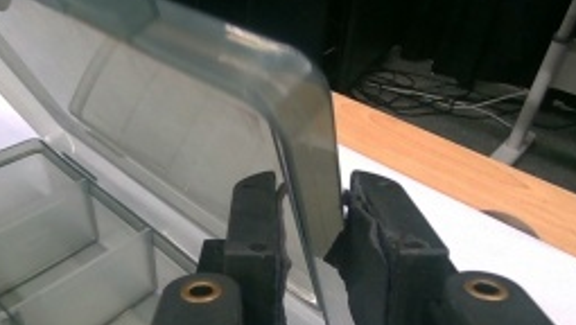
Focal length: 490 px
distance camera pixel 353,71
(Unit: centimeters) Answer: ~173.6 centimeters.
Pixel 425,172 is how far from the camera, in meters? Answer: ~0.373 meters.
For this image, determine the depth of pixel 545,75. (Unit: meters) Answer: ~1.452 meters.
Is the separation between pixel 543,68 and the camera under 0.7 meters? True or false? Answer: False.
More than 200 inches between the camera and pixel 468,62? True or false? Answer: False.
